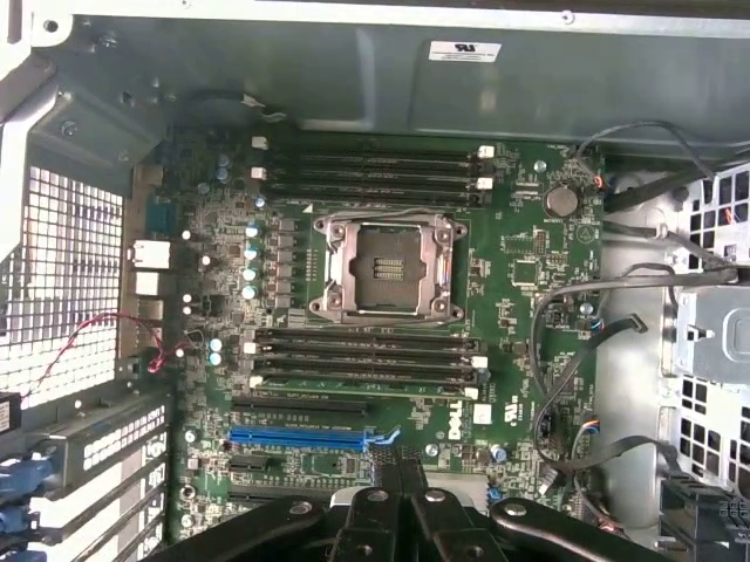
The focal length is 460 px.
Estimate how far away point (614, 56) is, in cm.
19.3
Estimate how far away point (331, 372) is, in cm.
31.4
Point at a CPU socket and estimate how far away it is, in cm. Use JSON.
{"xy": [389, 260], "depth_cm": 31.3}
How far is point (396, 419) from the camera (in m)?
0.315
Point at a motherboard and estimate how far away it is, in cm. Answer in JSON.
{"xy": [363, 278], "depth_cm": 31.3}
